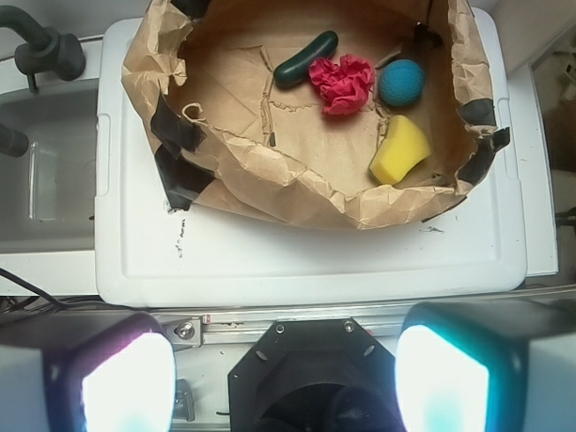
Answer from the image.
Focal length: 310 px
Q: what depth is the spot at pixel (337, 116) at
A: 0.300 m
Q: Locate the red wad with one point.
A: (344, 84)
